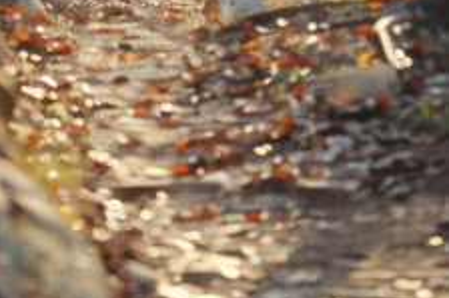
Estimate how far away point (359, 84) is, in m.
10.98
